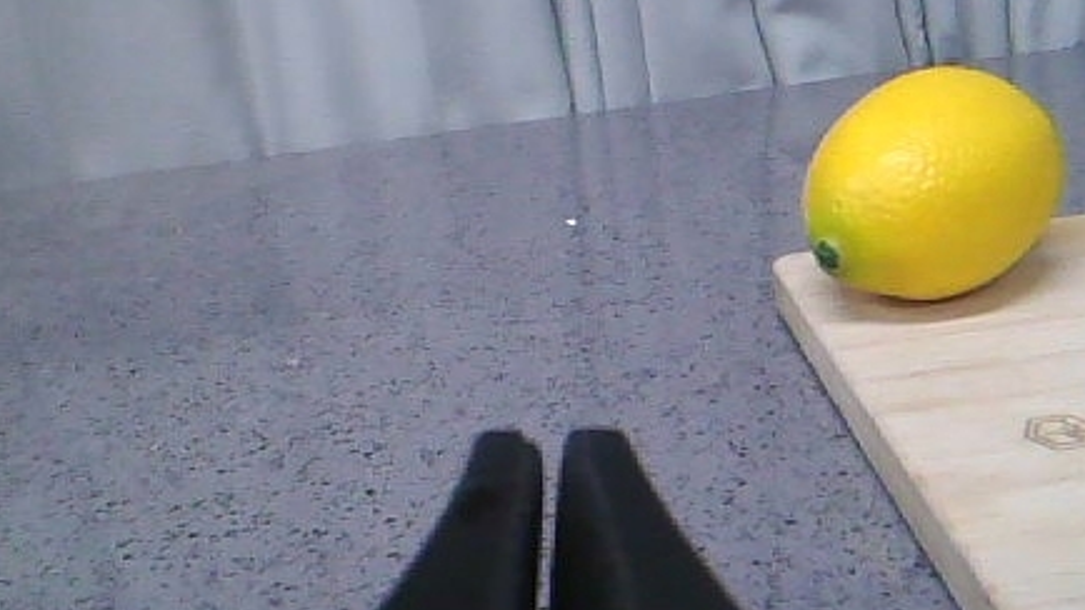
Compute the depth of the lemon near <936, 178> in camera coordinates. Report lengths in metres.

0.351 metres

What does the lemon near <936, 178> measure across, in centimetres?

7.6 centimetres

